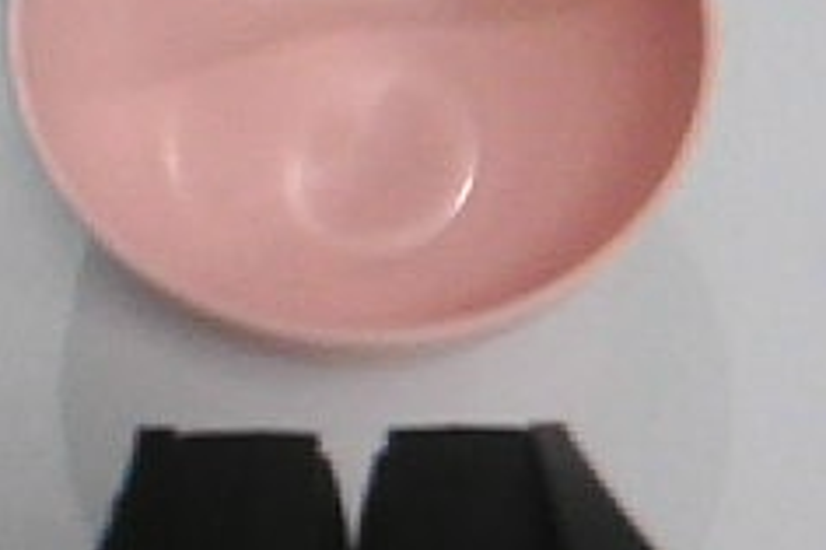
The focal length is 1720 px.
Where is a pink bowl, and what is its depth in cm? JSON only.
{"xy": [358, 19], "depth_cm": 38.5}
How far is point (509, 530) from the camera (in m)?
0.100
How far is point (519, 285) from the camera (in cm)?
32.9
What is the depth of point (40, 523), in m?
0.337
